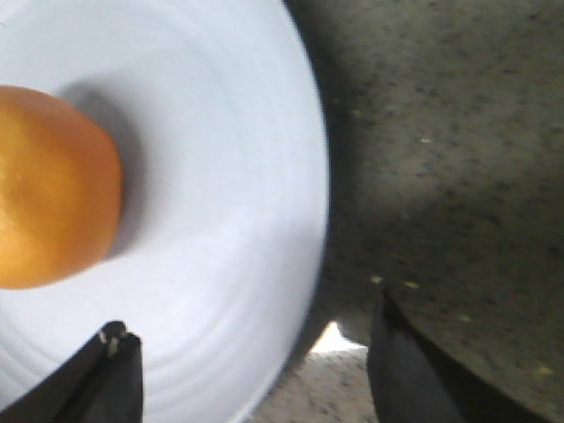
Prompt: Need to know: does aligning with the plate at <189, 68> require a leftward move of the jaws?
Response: Yes

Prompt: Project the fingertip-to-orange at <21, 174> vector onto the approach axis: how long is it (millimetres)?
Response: 66mm

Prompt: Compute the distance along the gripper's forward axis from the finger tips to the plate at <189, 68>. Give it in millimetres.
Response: 114mm

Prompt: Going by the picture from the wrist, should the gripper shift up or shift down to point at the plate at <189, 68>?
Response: Up

